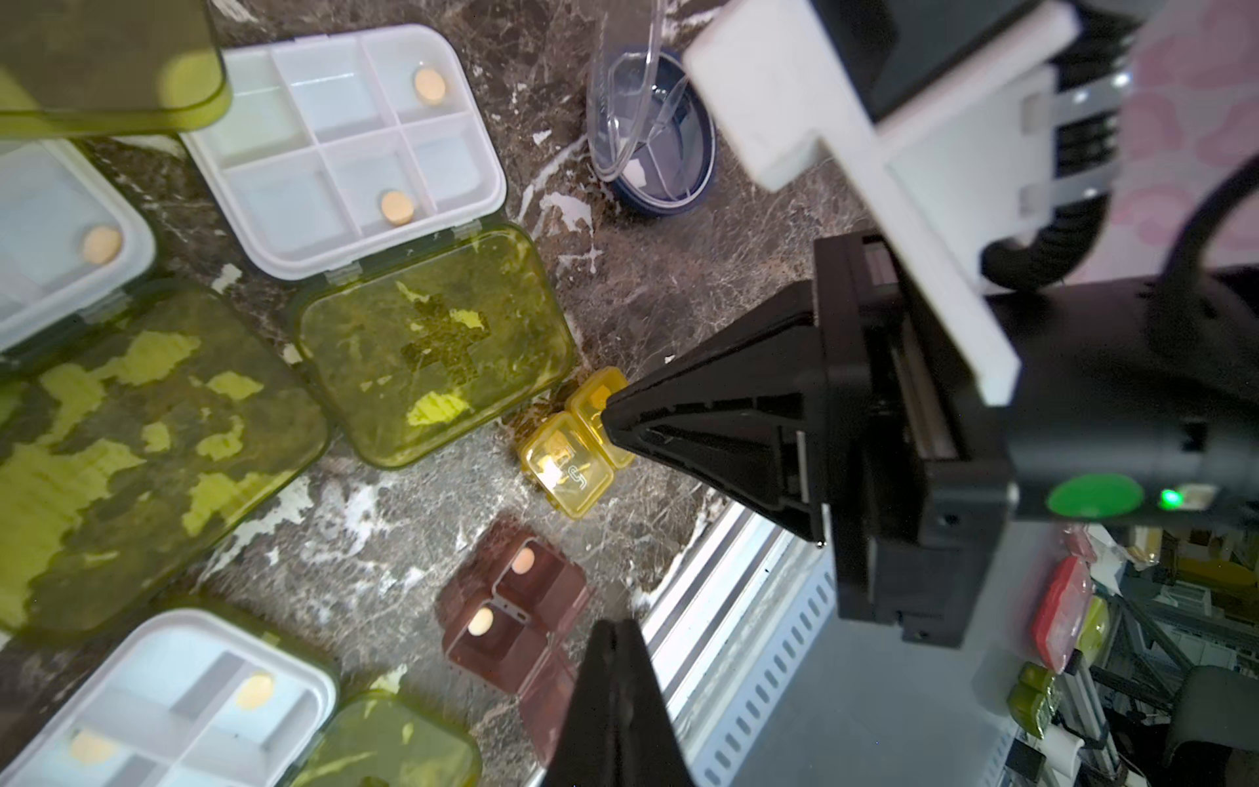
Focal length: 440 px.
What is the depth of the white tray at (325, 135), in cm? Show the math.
True span ≈ 9.3 cm
Opposite edges: (209, 185), (471, 92)
Span in the image = √((471 − 209)² + (185 − 92)²) = 278 px
Depth = focal length × true span ÷ span in the image = 440 × 9.3 ÷ 278 = 14.7 cm
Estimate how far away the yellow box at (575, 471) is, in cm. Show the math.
True span ≈ 4.1 cm
Opposite edges: (538, 429), (598, 498)
Span in the image = √((598 − 538)² + (498 − 429)²) = 91 px
Depth = focal length × true span ÷ span in the image = 440 × 4.1 ÷ 91 = 19.8 cm
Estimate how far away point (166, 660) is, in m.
0.139
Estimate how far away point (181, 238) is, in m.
0.147
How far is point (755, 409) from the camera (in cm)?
11.9
